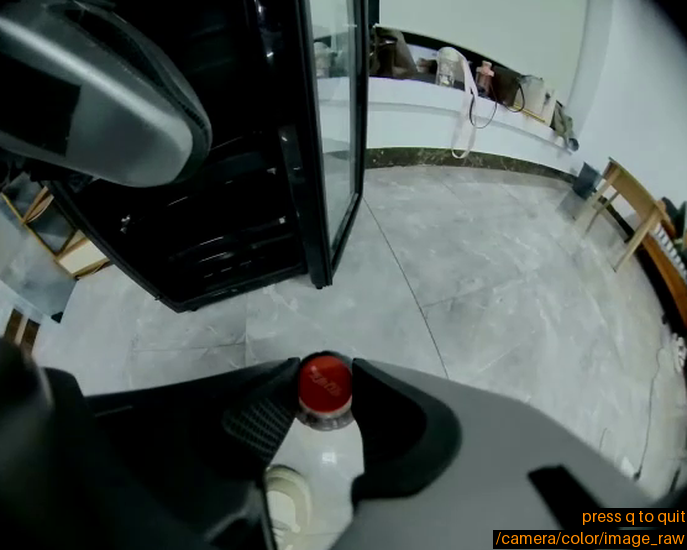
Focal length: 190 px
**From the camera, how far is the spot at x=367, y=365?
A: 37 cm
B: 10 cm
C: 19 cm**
B

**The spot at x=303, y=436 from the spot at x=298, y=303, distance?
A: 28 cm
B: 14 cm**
A

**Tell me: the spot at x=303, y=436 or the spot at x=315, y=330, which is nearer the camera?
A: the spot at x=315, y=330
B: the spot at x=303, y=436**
B

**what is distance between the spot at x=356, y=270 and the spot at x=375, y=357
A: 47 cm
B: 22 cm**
B

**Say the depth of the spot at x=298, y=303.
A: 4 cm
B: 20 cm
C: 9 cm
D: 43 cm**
D

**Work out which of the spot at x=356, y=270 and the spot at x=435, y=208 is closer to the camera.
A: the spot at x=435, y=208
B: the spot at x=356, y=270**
B

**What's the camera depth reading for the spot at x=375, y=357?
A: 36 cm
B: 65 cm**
A

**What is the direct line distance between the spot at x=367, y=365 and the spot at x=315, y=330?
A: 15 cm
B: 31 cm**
B

